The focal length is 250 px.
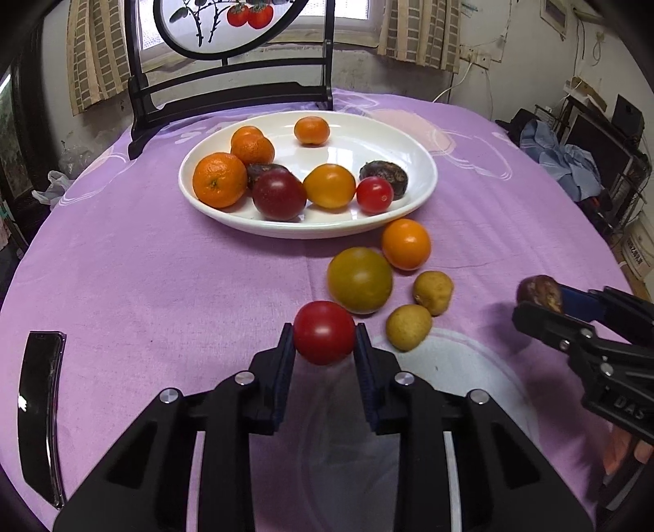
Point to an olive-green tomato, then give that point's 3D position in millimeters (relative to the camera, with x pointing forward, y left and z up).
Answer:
(359,280), at (133, -19, -6)

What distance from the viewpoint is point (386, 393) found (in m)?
0.073

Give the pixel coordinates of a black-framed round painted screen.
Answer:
(227, 32)

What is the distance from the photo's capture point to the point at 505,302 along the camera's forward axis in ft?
0.527

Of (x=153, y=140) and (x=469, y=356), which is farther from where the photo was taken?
(x=153, y=140)

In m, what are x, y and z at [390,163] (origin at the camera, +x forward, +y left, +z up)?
(0.210, -0.062, 0.097)

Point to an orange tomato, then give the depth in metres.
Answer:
(406, 244), 0.155 metres

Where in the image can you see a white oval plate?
(311, 234)

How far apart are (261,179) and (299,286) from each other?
8.0 cm

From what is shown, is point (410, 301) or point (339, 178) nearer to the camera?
point (410, 301)

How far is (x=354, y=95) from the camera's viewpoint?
43.7 cm

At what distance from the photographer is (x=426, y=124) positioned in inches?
13.68

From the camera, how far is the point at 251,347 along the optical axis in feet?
0.450

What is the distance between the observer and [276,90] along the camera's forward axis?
34.2cm

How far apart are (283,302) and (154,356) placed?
93 mm

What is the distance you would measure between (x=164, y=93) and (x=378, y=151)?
1036 mm

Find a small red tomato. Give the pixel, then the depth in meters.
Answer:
(324, 332), 0.103 meters

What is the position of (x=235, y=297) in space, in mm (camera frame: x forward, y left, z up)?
(155, 57, -18)

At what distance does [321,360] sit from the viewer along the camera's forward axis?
0.344 ft

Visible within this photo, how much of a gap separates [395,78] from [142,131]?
0.973 meters

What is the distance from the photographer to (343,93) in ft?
1.442

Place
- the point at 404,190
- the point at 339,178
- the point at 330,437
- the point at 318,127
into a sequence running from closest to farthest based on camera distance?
the point at 330,437 → the point at 339,178 → the point at 404,190 → the point at 318,127
